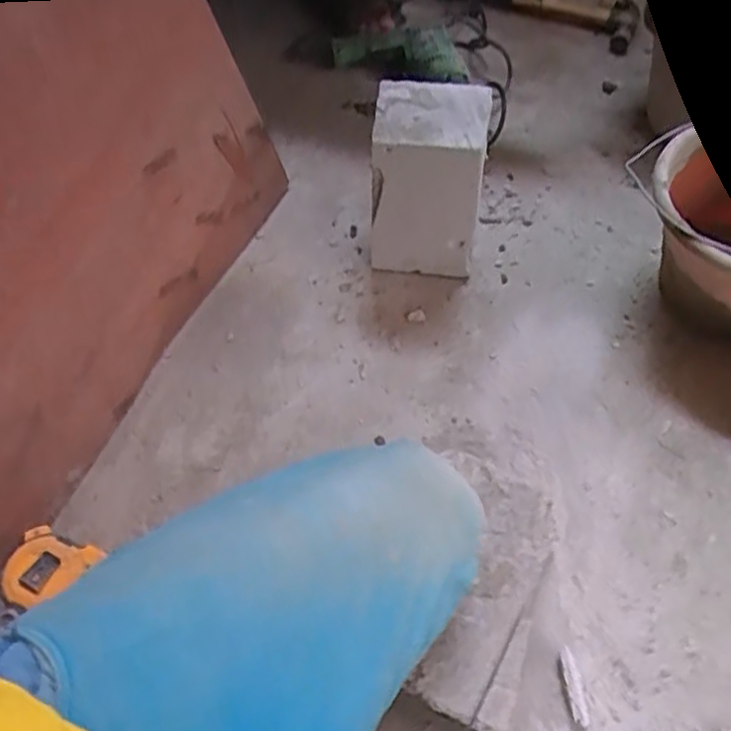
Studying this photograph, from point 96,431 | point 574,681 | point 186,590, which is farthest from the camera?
point 96,431

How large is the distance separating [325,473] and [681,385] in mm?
492

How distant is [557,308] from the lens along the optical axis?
0.86 metres

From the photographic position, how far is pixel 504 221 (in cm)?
93.7

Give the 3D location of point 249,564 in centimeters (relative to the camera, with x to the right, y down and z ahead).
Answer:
(-6.8, 11.7, 42.1)

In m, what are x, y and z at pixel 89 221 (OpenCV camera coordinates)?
(-0.291, -0.152, 0.758)

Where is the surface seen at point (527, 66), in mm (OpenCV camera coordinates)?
(257, -474, 1138)

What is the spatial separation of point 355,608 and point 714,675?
392 millimetres

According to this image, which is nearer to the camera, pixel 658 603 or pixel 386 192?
pixel 658 603

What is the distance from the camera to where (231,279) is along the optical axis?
0.88 meters

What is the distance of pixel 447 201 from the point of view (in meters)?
0.79

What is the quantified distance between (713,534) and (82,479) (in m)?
0.63

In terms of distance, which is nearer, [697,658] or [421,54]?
[697,658]

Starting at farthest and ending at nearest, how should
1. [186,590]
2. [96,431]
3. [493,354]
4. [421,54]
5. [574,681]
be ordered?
[421,54] → [493,354] → [96,431] → [574,681] → [186,590]

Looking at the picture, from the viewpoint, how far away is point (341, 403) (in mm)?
786

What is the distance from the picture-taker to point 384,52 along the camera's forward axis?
1.13 meters

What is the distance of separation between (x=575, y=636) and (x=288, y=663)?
13.66 inches

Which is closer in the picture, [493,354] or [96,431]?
[96,431]

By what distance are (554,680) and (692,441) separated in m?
0.30

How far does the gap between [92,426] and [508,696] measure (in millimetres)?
477

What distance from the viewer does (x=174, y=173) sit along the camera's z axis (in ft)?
2.66

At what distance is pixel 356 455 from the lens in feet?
1.62

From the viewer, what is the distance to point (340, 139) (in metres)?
1.03
